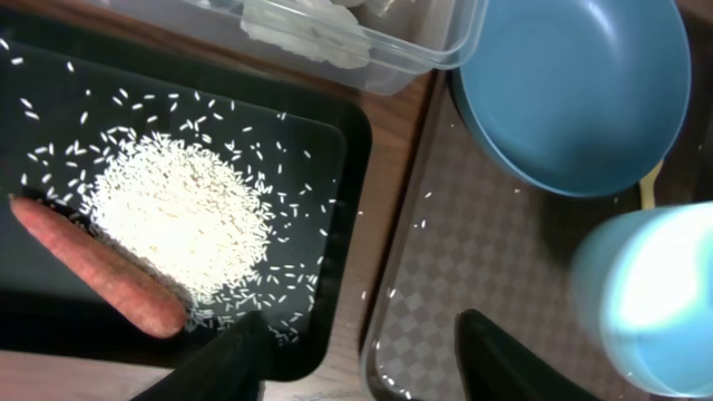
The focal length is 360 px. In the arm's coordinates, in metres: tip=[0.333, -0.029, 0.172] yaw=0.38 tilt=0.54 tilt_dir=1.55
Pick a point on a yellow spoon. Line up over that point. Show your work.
Yellow spoon: at (647, 196)
Spot straight below the gripper: (302, 253)
Gap right in the image ≈ 0.315 m
Gap up in the image ≈ 0.050 m
Image right, in the arm's axes = (cos(yaw), sin(yaw)) = (cos(0.38), sin(0.38)) = (0.929, 0.371)
Image up, in the arm's axes = (-sin(yaw), cos(yaw)) = (-0.371, 0.929)
Move = gap right · image right + gap up · image up = 0.315 · (0.929, 0.371) + 0.050 · (-0.371, 0.929) = (0.274, 0.163) m
Target = tip + move = (0.333, -0.029) + (0.274, 0.163) = (0.607, 0.134) m
Length of the move = √(0.274² + 0.163²) = 0.319 m
Already lined up (within 0.02 m)? 0.319 ≥ 0.02, so no
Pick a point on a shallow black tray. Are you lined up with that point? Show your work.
Shallow black tray: at (60, 322)
Spot straight below the gripper: (302, 253)
Gap right in the image ≈ -0.156 m
Gap up in the image ≈ -0.043 m
Image right, in the arm's axes = (cos(yaw), sin(yaw)) = (cos(0.38), sin(0.38)) = (0.929, 0.371)
Image up, in the arm's axes = (-sin(yaw), cos(yaw)) = (-0.371, 0.929)
Move = gap right · image right + gap up · image up = -0.156 · (0.929, 0.371) + (-0.043) · (-0.371, 0.929) = (-0.129, -0.098) m
Target = tip + move = (0.333, -0.029) + (-0.129, -0.098) = (0.204, -0.127) m
Length of the move = √((-0.129)² + (-0.098)²) = 0.162 m
Lined up (within 0.02 m)? 0.162 ≥ 0.02, so no
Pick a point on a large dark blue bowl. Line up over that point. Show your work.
Large dark blue bowl: at (573, 81)
Spot straight below the gripper: (302, 253)
Gap right in the image ≈ 0.235 m
Gap up in the image ≈ 0.151 m
Image right, in the arm's axes = (cos(yaw), sin(yaw)) = (cos(0.38), sin(0.38)) = (0.929, 0.371)
Image up, in the arm's axes = (-sin(yaw), cos(yaw)) = (-0.371, 0.929)
Move = gap right · image right + gap up · image up = 0.235 · (0.929, 0.371) + 0.151 · (-0.371, 0.929) = (0.162, 0.227) m
Target = tip + move = (0.333, -0.029) + (0.162, 0.227) = (0.495, 0.198) m
Length of the move = √(0.162² + 0.227²) = 0.279 m
Already lined up (within 0.02 m)? 0.279 ≥ 0.02, so no
